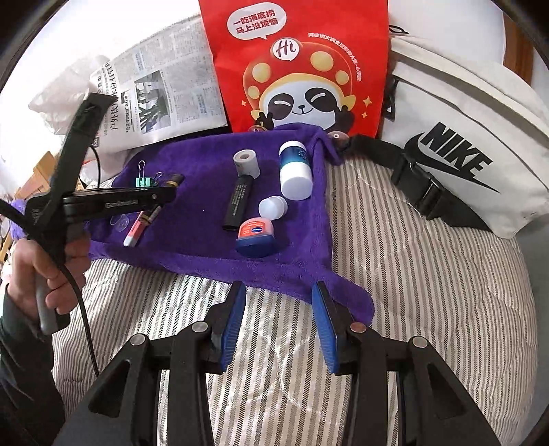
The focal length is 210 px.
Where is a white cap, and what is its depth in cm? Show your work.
Pixel: (273, 208)
Edge pixels: (258, 211), (287, 204)
Apparent size = √((287 - 258)² + (211 - 204)²) = 30 px
Real size ≈ 3.0 cm
Distance = focal length × real size / apparent size = 210 × 3.0 / 30 = 21.0 cm
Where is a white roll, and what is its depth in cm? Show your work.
Pixel: (244, 160)
Edge pixels: (236, 167), (257, 162)
Apparent size = √((257 - 236)² + (167 - 162)²) = 22 px
Real size ≈ 2.6 cm
Distance = focal length × real size / apparent size = 210 × 2.6 / 22 = 24.8 cm
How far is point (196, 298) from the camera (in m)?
0.188
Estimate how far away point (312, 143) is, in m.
0.248
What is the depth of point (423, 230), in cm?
20.0
